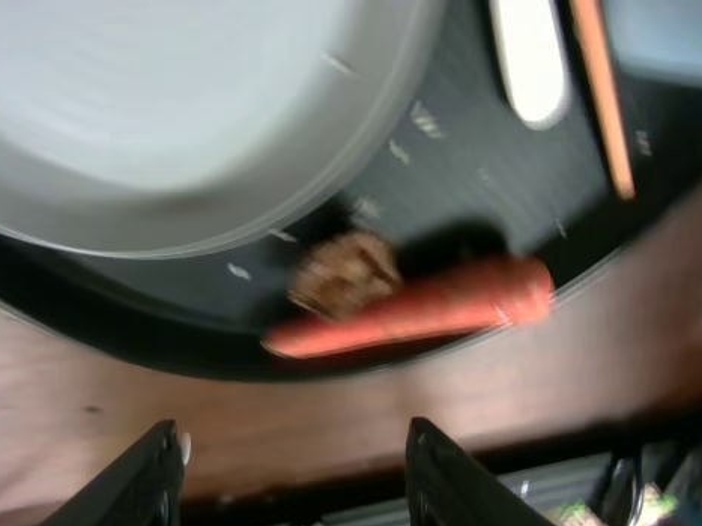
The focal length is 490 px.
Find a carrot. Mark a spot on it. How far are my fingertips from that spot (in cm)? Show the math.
Where the fingertips would meet: at (292, 444), depth ≈ 9.5 cm
Carrot: at (495, 292), depth ≈ 21.1 cm
Forward = object depth − fingertip depth = 21.1 − 9.5 = 11.6 cm
Right of the fingertips ≈ 8.7 cm
Down from the fingertips ≈ -2.5 cm
Distance = √(forward² + right² + down²) = √(11.6² + 8.7² + (-2.5)²) = 14.7 cm
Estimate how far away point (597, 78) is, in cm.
18.6
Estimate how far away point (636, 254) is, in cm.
25.5
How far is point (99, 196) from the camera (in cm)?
18.9
